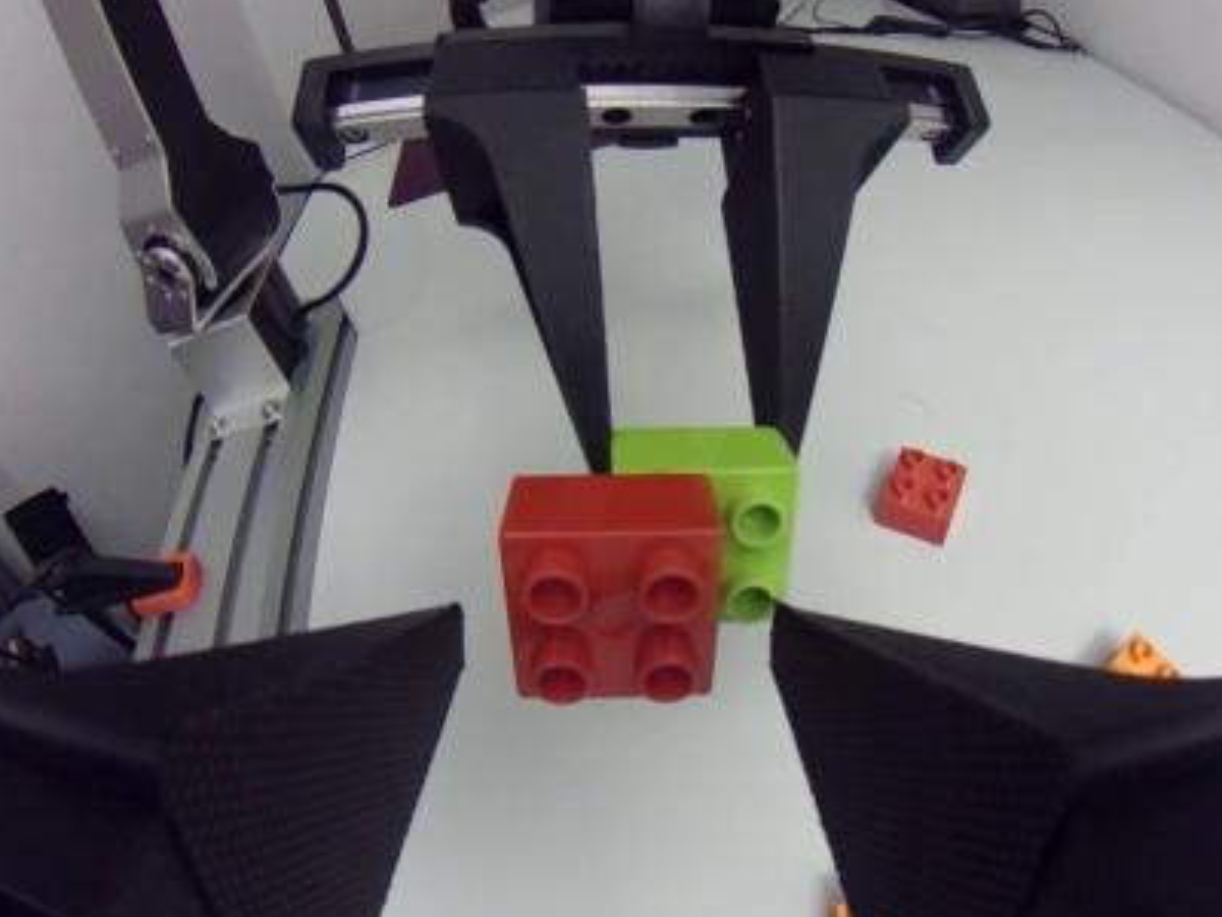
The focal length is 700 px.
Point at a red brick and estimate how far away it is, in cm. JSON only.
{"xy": [606, 588], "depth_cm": 9.8}
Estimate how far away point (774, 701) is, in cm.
24.3
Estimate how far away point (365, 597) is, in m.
0.306
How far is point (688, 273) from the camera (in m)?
0.432
